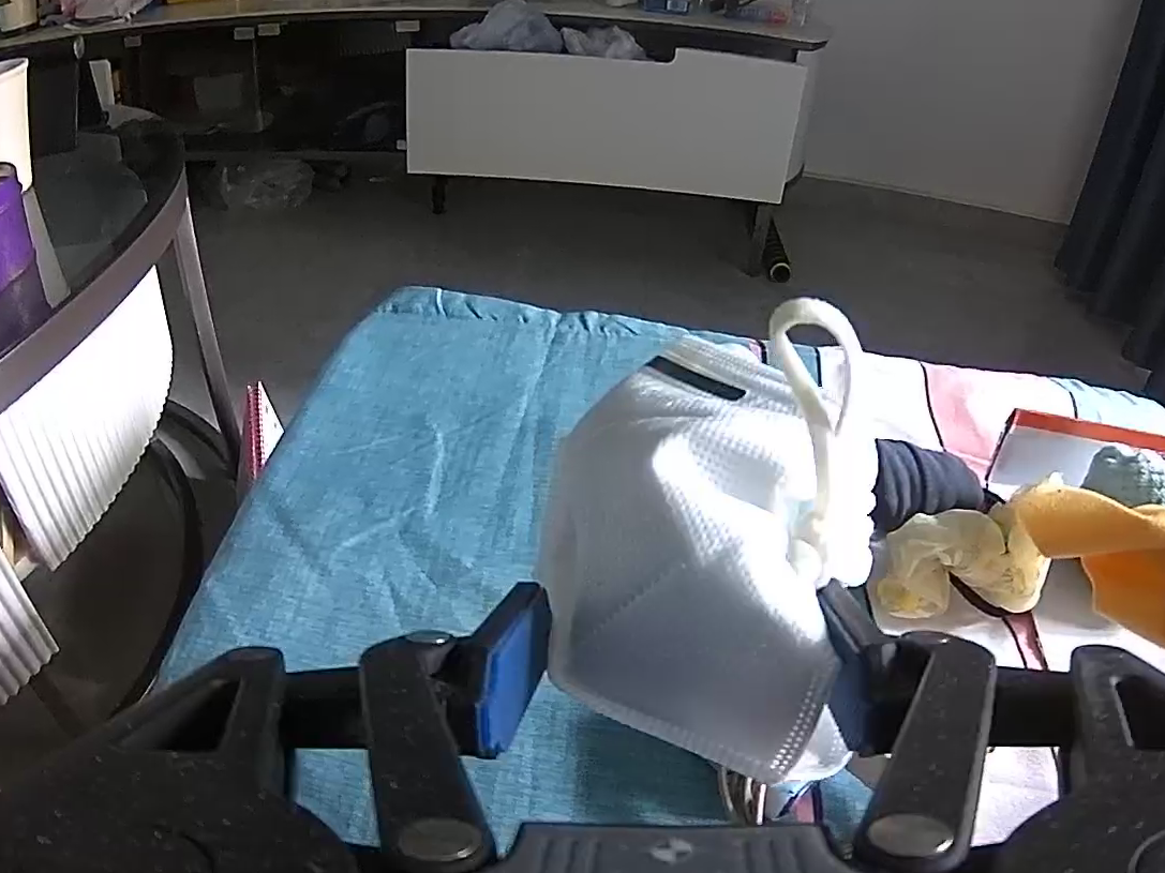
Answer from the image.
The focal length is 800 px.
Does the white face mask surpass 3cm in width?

Yes

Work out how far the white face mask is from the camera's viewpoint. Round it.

About 14cm

